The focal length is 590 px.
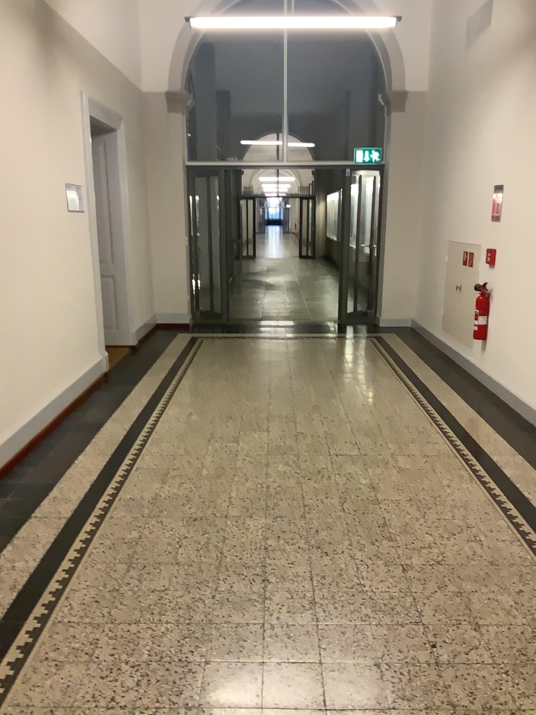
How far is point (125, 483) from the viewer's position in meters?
3.39

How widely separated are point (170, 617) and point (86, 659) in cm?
33

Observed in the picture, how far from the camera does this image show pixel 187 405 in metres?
4.72

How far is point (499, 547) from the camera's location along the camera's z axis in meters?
2.74

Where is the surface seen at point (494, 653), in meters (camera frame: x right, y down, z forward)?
(0.80, 1.07, 2.08)

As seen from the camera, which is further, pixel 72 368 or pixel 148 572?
pixel 72 368

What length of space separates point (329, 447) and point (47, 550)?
1883 millimetres

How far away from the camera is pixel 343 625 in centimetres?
222

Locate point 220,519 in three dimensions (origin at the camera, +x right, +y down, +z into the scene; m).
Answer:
(-0.23, 0.86, 3.00)

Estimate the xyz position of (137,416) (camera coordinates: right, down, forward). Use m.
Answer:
(-0.98, 0.50, 4.45)

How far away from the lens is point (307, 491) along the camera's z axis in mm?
3303

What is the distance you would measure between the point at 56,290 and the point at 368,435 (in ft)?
8.18

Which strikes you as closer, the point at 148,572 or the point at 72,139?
the point at 148,572

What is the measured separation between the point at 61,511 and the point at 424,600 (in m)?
1.84

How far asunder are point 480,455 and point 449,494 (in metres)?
0.61

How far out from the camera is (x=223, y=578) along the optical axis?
2.51 m

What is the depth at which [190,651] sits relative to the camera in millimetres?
2102

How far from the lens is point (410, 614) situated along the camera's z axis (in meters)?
2.28

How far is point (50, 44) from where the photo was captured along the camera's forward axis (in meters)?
4.39

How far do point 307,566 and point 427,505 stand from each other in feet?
2.84

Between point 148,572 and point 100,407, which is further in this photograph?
point 100,407
